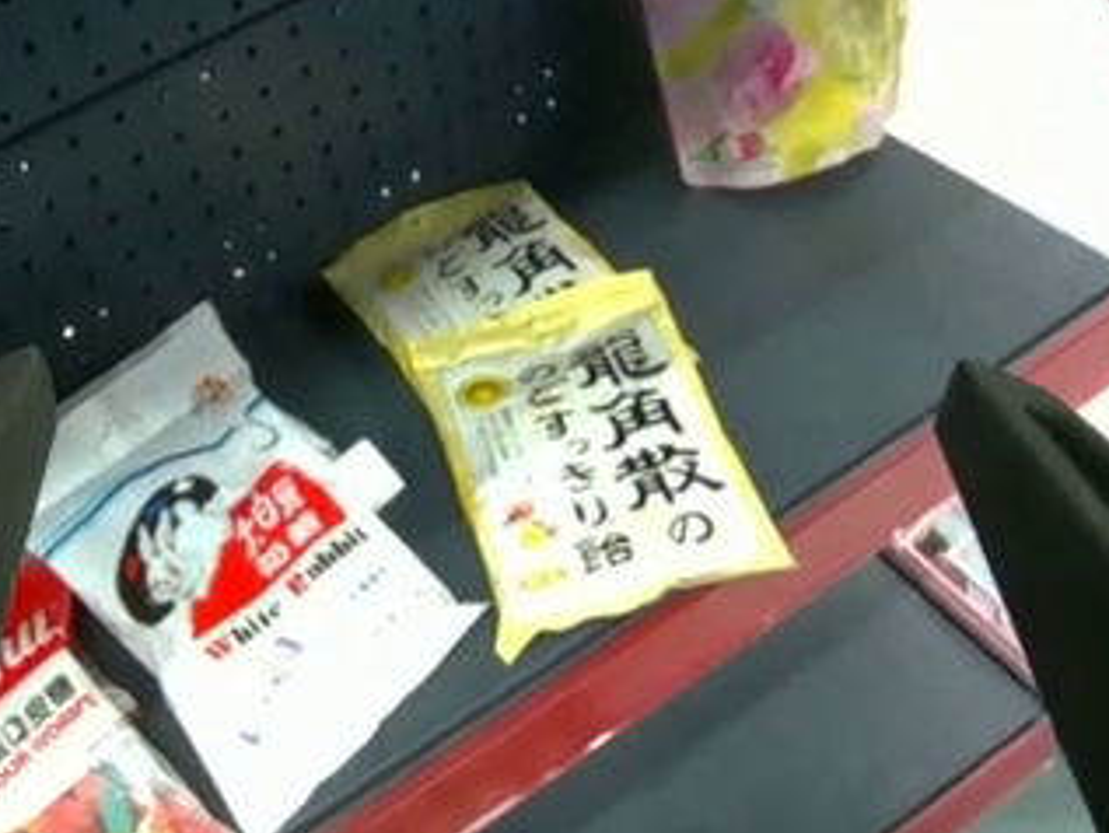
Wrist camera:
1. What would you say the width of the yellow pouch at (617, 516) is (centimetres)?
Around 12 cm.
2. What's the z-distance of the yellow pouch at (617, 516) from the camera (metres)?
Around 0.51 m.
